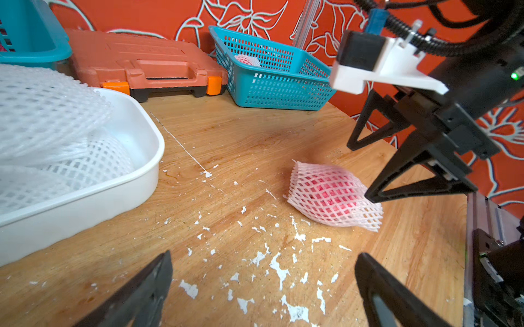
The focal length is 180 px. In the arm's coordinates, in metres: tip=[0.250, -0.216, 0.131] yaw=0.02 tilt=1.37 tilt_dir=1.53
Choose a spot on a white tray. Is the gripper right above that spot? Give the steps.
White tray: pixel (73, 211)
Where the gripper would land: (229, 321)
Gap right in the image ≈ -0.144 m
Gap up in the image ≈ 0.050 m
Image right, in the arm's axes = (cos(yaw), sin(yaw)) = (cos(0.02), sin(0.02)) = (1.000, 0.020)
Image up, in the arm's axes = (-sin(yaw), cos(yaw)) = (-0.020, 1.000)
Move = gap right × image right + gap up × image up = -0.144 × (1.000, 0.020) + 0.050 × (-0.020, 1.000) = (-0.145, 0.047) m
Target = tip + move = (0.250, -0.216) + (-0.145, 0.047) = (0.105, -0.169) m
Distance to move = √((-0.145)² + 0.047²) = 0.152 m
Lined up (within 0.02 m)? 0.152 ≥ 0.02, so no
